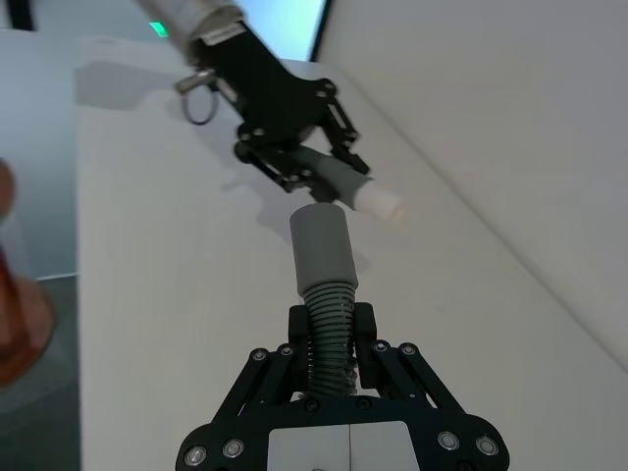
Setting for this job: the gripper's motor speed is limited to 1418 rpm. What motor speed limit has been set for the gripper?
The gripper's motor speed limit is 1418 rpm.

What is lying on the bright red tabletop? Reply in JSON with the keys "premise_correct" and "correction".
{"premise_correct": false, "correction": "The tabletop is not bright red; it is whitish."}

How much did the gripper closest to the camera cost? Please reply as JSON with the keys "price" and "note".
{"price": null, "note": "The photo can't show what the gripper cost."}

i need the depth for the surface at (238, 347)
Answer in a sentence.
The distance between the lens and the surface at (238, 347) is 11.5 inches.

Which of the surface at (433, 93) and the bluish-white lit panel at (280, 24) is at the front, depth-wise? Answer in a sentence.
Of the surface at (433, 93) and the bluish-white lit panel at (280, 24), the lower depth value goes to the surface at (433, 93).

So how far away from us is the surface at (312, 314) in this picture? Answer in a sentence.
In this image, the depth of the surface at (312, 314) is roughly 6.4 inches.

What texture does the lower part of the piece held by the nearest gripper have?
Ribbed, with coil-like rings

